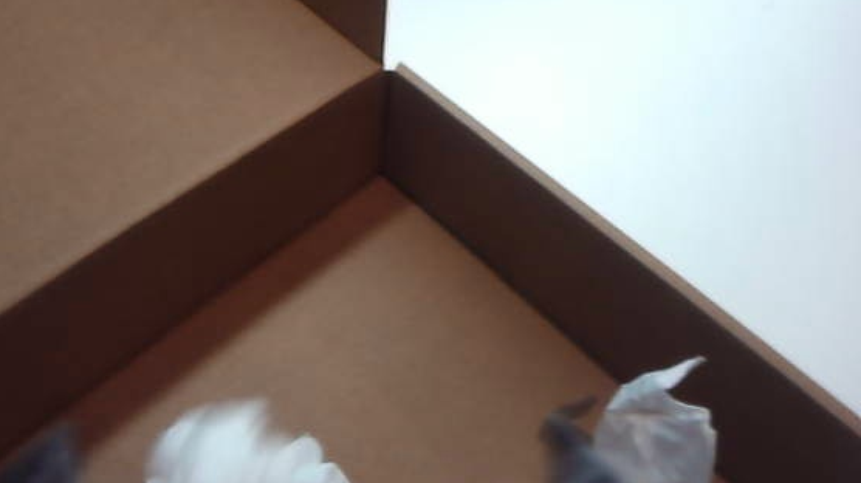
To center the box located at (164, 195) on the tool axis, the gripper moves 5 centimeters left and 3 centimeters down.
